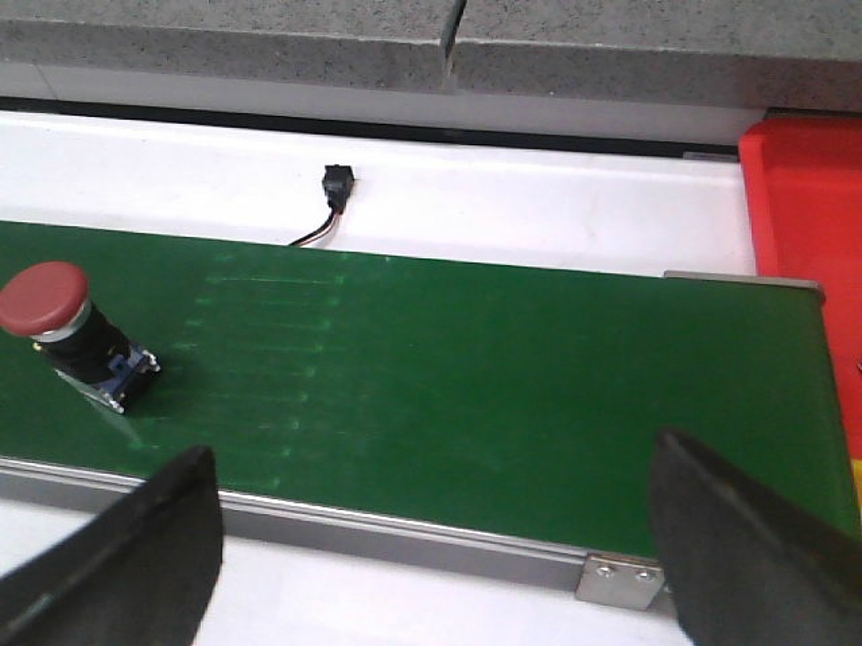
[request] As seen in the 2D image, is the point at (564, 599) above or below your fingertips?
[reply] below
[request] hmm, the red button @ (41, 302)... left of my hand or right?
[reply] left
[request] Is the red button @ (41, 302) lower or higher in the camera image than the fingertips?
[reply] higher
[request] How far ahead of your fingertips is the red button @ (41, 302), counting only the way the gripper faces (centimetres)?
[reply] 15.5 centimetres
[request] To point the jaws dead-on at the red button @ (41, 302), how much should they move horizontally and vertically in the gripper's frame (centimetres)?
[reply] left: 16.0 centimetres, down: 2.2 centimetres
